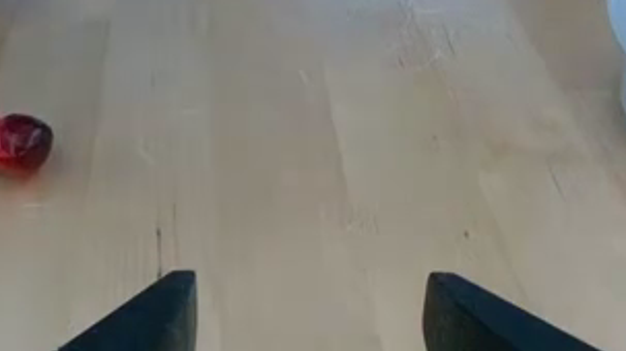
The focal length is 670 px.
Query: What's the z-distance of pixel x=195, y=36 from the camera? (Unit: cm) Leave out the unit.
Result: 29.8
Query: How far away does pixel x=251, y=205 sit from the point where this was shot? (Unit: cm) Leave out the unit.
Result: 23.1
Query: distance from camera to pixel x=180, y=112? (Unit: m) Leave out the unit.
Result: 0.263
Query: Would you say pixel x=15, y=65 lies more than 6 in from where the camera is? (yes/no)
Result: yes
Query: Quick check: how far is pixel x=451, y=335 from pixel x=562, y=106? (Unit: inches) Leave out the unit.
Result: 8.0
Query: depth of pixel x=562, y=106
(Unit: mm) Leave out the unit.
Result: 274
